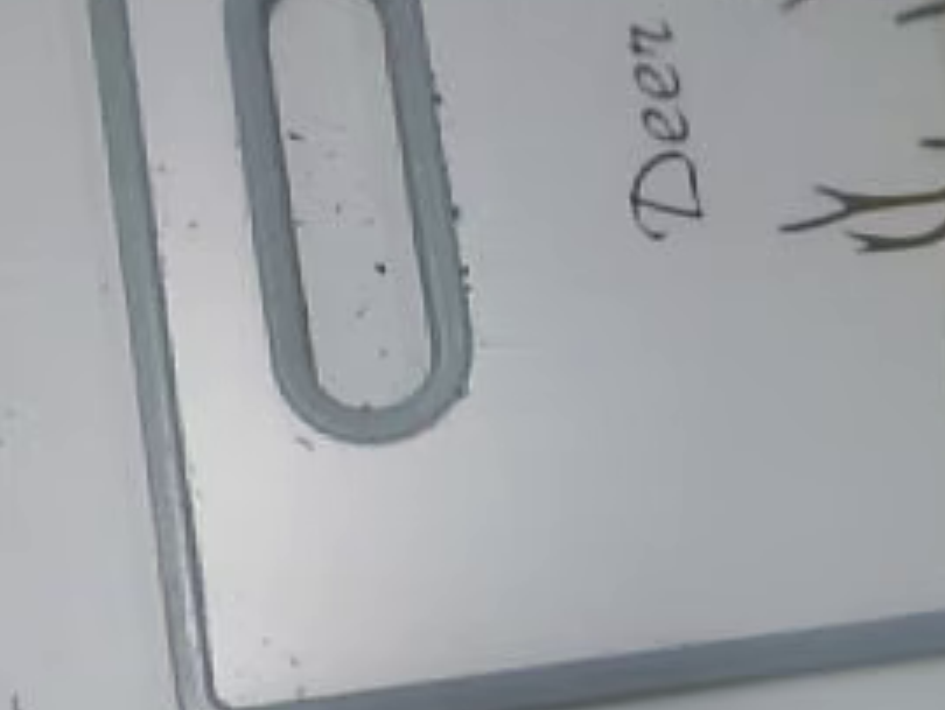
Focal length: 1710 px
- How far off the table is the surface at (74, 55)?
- 0.000 m.
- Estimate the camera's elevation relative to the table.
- 0.347 m.
